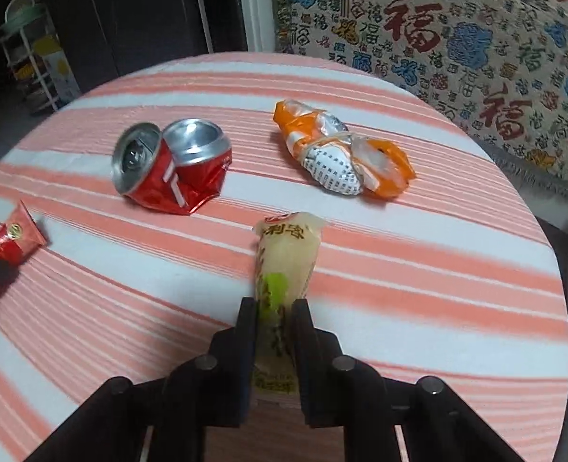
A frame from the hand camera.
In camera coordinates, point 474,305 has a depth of 6 in.
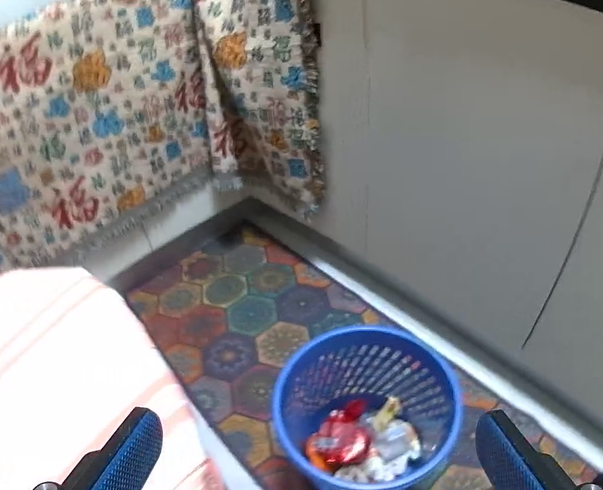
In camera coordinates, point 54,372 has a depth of 11 in.
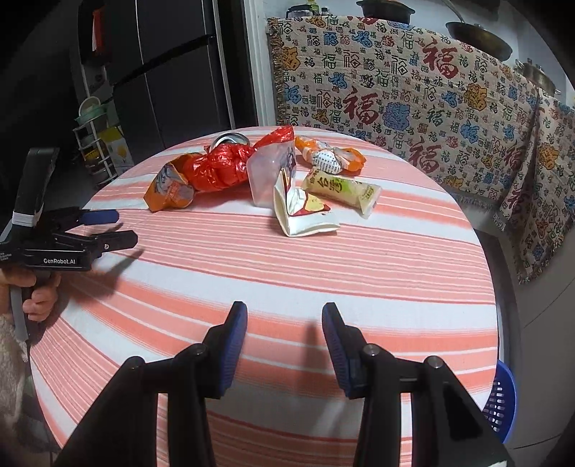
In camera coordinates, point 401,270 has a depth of 7 in.
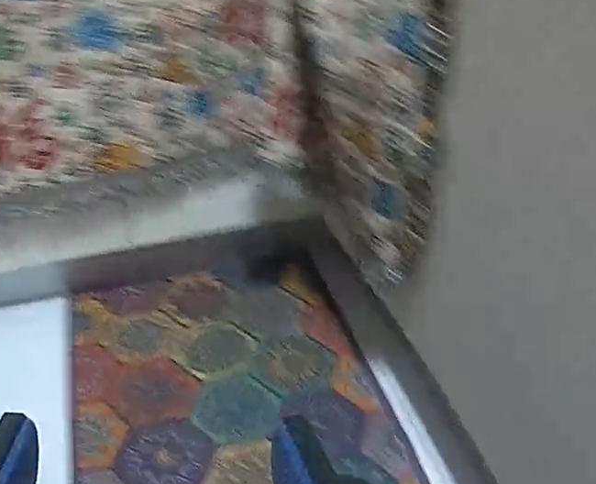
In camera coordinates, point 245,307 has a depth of 39 in.
